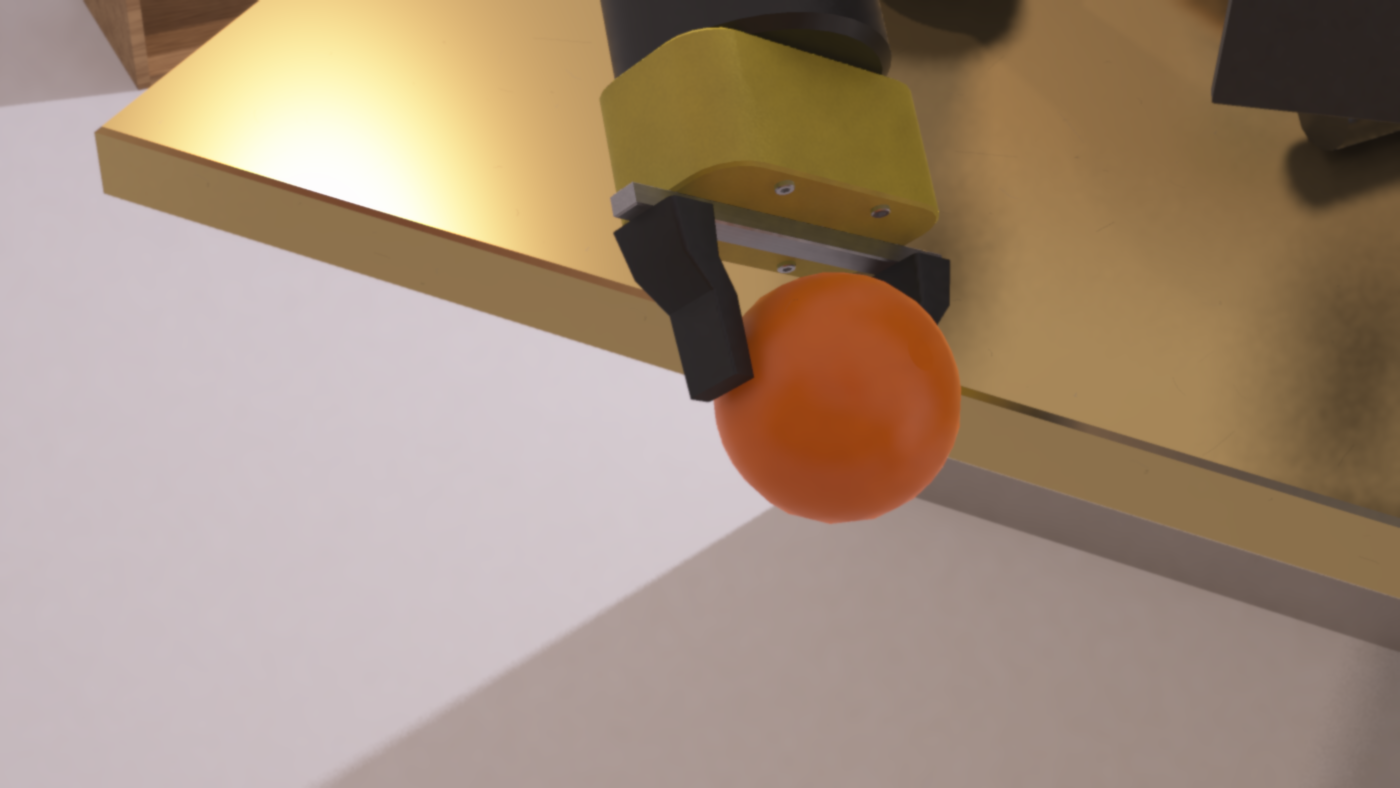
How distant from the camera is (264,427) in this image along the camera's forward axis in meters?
2.021

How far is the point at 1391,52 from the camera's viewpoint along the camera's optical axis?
2.226 feet

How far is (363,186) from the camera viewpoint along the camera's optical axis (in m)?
0.790

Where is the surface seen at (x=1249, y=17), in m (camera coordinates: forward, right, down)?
(0.678, 0.162, -0.111)

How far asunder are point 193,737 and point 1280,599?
0.869 metres

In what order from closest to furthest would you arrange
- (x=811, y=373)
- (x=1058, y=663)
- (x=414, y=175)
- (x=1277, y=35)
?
(x=811, y=373) → (x=1277, y=35) → (x=414, y=175) → (x=1058, y=663)

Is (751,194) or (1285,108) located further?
(1285,108)

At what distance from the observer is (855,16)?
0.568 m

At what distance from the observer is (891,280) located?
0.596 metres

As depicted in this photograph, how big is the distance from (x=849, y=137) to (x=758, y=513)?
1.396 meters

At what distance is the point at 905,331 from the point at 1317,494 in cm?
20.2

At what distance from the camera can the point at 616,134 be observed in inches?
22.20

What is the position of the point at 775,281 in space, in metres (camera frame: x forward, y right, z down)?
(0.755, 0.025, -0.037)

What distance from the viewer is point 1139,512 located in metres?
0.712

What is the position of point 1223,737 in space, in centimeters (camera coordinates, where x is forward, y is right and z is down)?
(177.3, 40.3, 26.4)

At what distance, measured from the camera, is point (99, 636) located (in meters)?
1.816

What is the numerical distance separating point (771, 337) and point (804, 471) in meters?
0.032

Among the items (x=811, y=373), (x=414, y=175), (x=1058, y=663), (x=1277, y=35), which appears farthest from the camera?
(x=1058, y=663)

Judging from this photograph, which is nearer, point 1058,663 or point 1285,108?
point 1285,108

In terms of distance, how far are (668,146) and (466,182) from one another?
25.6 centimetres

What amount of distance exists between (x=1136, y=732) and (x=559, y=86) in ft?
3.524

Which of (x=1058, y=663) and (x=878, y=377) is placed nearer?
(x=878, y=377)

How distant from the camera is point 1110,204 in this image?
79.7 cm
